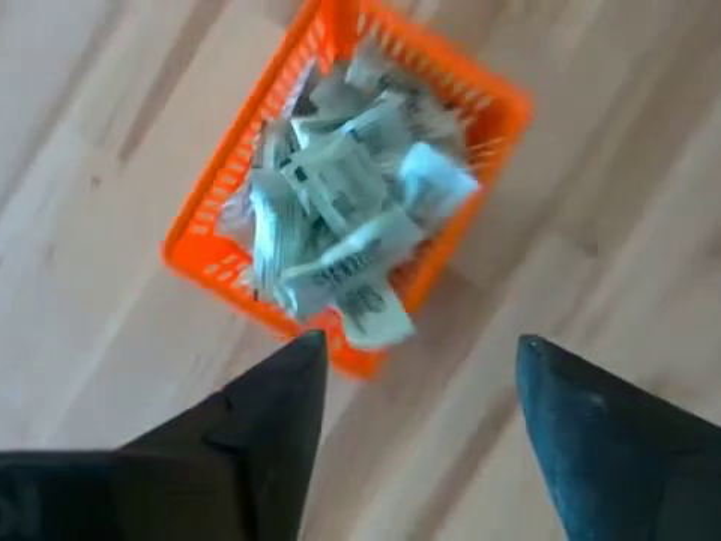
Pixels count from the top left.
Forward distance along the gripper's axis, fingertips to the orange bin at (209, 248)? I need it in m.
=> Estimated 0.120 metres.
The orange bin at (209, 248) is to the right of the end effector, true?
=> no
